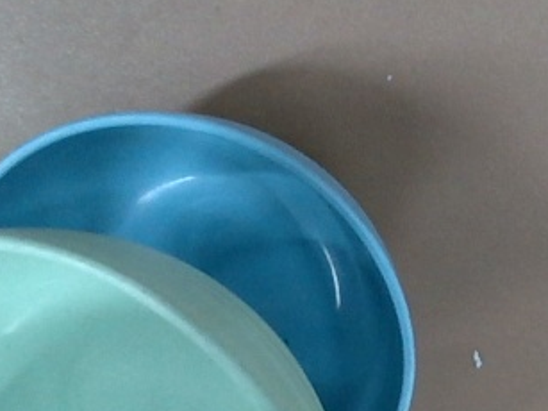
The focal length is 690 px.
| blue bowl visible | Yes. |
